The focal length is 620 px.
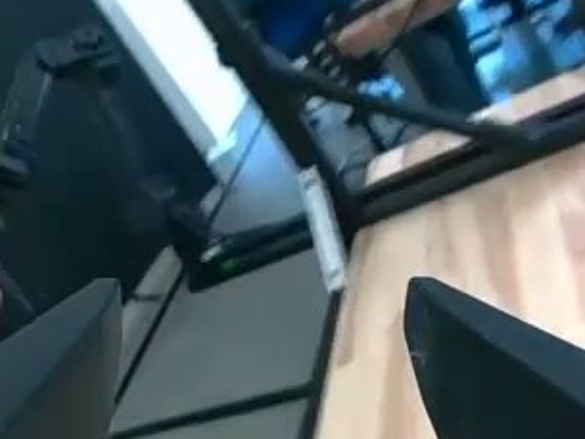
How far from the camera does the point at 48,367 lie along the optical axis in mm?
70

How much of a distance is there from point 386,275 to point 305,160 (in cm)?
17.1

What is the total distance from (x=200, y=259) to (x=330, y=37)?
1.103 meters

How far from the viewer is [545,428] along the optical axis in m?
0.074

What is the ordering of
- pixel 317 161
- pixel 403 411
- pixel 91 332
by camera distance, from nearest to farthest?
pixel 91 332
pixel 403 411
pixel 317 161

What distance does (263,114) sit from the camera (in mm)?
747

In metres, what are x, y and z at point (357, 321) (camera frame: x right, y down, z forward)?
(0.066, 0.107, 0.672)

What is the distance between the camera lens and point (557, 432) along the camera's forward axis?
0.072 metres

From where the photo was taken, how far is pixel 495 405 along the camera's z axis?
8.3 centimetres

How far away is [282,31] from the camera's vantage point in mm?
2051

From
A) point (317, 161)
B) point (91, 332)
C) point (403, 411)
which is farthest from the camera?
point (317, 161)

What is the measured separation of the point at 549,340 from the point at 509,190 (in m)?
0.661

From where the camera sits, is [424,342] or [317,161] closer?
[424,342]

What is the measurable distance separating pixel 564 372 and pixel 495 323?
16 mm

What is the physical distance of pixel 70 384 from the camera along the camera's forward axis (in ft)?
0.246

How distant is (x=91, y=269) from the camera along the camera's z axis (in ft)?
10.459

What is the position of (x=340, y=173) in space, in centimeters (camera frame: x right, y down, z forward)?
(5.7, -5.8, 79.1)

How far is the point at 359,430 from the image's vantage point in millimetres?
544

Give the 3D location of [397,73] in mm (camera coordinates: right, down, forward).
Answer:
(293, -414, 1807)

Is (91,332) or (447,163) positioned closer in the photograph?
(91,332)

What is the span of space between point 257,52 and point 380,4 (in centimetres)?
118.7

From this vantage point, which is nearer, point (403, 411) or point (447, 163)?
point (403, 411)

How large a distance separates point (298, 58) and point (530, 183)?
1414 mm
